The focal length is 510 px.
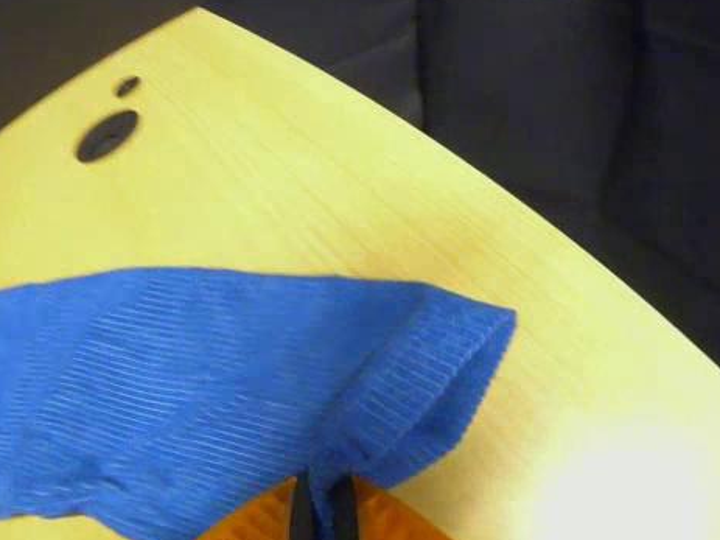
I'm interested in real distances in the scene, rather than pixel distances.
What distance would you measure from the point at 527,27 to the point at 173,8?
0.357 meters

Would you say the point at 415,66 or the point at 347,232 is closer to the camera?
the point at 347,232

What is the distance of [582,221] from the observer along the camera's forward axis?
0.616 meters

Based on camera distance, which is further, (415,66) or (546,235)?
(415,66)

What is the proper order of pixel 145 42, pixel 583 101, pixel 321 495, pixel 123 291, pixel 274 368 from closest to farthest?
pixel 321 495 < pixel 274 368 < pixel 123 291 < pixel 145 42 < pixel 583 101

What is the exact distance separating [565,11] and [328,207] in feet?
1.294

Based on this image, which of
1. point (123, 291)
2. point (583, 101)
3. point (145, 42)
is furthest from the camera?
point (583, 101)

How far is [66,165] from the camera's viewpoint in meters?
0.283

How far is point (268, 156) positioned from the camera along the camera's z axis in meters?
0.242

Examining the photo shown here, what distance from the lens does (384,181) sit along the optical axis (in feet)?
0.710

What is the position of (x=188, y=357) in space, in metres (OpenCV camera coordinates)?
(-0.066, 0.039, 0.184)

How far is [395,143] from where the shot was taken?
0.751 feet

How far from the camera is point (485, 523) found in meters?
0.131

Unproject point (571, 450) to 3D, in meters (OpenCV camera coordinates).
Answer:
(0.068, 0.064, 0.139)

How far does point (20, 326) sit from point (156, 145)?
14.2 cm

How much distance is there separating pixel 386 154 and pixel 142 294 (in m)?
0.132

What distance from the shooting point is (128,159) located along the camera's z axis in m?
0.269

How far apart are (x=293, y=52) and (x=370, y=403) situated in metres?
0.490

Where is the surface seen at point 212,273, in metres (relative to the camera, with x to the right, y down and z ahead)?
(-0.062, 0.001, 0.202)

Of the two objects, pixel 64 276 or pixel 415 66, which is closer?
pixel 64 276

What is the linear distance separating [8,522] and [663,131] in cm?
60.6

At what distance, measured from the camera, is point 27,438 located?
17.1 cm

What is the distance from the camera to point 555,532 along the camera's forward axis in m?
0.124
